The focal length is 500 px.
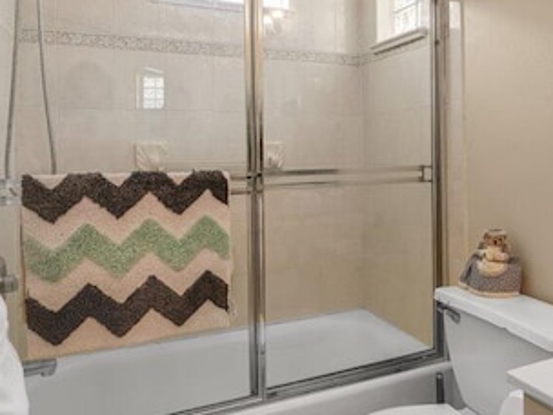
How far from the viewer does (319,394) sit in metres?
1.78

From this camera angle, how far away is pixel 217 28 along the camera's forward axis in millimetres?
1711

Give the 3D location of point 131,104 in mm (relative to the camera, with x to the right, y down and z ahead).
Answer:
(-460, -346, 1711)

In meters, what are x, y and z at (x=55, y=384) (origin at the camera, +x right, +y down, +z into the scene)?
(-0.66, 0.53, 1.75)

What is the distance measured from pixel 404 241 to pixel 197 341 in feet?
2.83

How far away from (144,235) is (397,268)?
102 cm

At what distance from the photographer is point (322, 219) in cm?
197

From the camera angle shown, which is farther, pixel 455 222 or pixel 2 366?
pixel 455 222

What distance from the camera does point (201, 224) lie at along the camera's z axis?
164 cm

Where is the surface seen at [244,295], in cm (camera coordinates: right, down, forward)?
(-9, 29, 181)

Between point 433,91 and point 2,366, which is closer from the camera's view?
point 2,366

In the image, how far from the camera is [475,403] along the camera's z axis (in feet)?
4.87

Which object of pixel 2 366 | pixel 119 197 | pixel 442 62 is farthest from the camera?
pixel 442 62

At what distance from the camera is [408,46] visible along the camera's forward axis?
192 cm

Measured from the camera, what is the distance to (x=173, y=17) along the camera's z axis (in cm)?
171

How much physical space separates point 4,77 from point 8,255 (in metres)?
0.51

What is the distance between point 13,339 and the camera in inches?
62.1

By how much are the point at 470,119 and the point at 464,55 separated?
0.80ft

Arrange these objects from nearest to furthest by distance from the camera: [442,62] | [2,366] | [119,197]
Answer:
1. [2,366]
2. [119,197]
3. [442,62]

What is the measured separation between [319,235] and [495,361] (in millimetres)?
810

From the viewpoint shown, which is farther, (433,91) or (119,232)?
(433,91)

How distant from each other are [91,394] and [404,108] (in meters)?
1.47

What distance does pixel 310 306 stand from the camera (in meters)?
2.02
